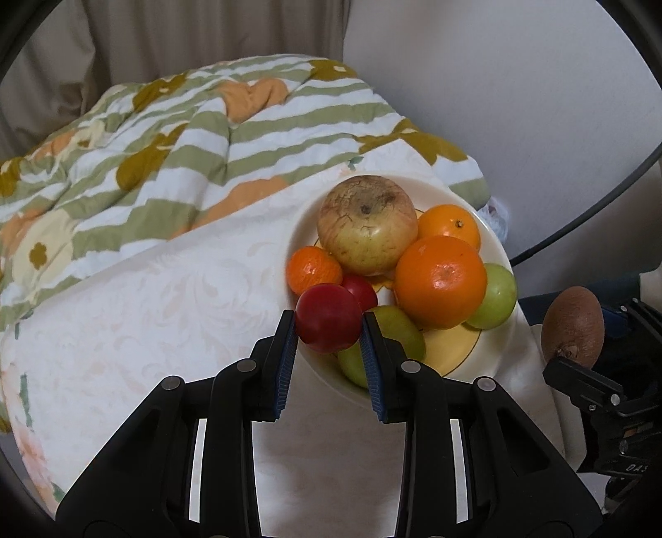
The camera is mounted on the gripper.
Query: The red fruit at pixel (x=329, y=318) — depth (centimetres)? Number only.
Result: 10.5
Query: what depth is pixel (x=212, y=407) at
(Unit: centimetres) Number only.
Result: 5.6
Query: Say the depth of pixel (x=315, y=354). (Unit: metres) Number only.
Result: 0.145
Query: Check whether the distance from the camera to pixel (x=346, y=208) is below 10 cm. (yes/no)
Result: No
